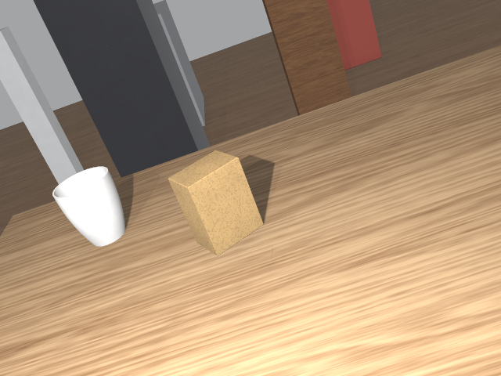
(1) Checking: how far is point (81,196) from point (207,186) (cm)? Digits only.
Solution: 18.3
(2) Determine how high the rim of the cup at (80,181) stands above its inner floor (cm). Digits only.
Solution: 7.7
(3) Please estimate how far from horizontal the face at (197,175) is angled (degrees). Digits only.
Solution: 0
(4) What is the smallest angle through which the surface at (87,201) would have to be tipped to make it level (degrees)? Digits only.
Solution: 87
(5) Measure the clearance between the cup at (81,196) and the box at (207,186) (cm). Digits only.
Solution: 11.9
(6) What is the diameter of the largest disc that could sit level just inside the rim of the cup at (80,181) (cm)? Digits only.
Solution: 7.1
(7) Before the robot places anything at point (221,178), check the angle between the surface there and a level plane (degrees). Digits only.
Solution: 90
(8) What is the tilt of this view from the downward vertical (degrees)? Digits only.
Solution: 64
